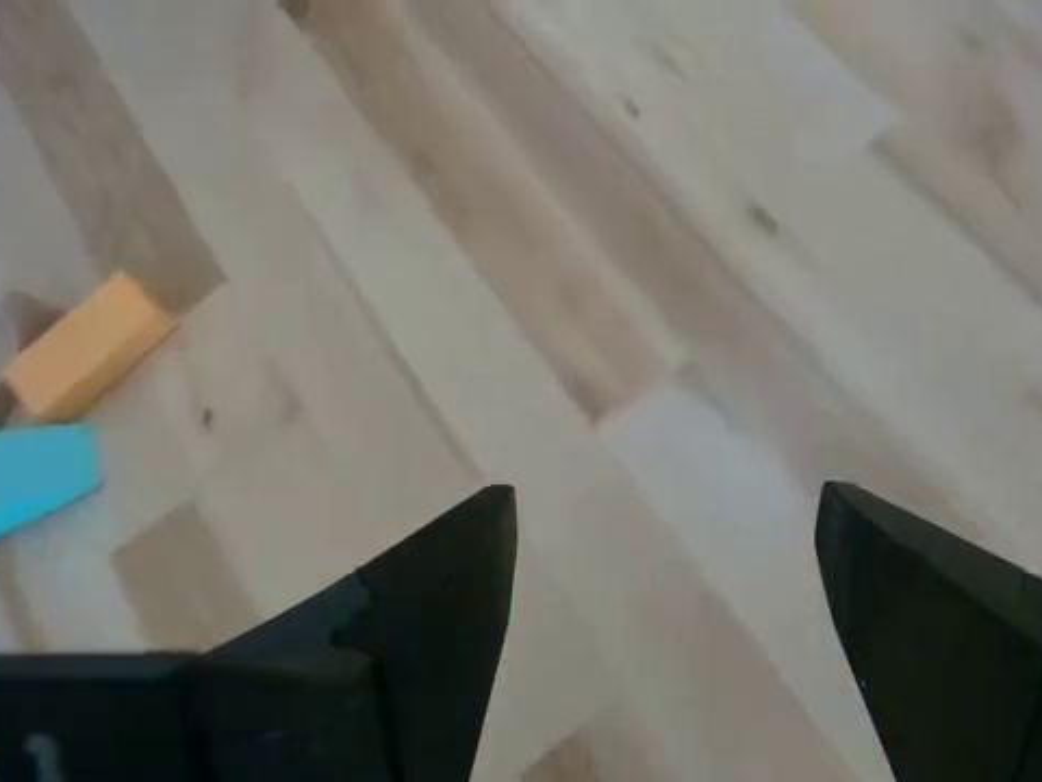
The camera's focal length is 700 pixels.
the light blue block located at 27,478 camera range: 261 mm
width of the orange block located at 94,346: 35 mm
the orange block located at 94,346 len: 67 mm
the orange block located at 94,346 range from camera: 276 mm
